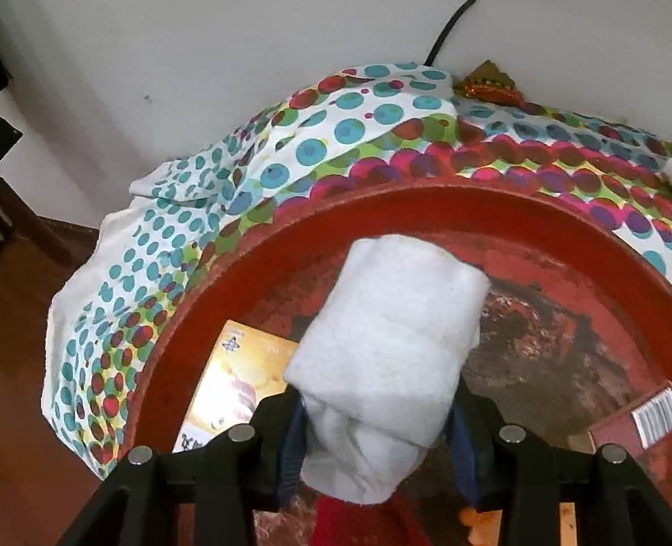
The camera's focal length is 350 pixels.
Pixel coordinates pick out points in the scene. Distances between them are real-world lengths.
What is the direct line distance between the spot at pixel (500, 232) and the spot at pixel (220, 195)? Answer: I get 30.7cm.
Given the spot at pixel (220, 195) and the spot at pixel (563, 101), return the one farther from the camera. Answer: The spot at pixel (220, 195).
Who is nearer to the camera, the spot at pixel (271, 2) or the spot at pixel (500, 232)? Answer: The spot at pixel (500, 232) is closest.
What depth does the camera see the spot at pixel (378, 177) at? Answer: Looks like 23.6cm.
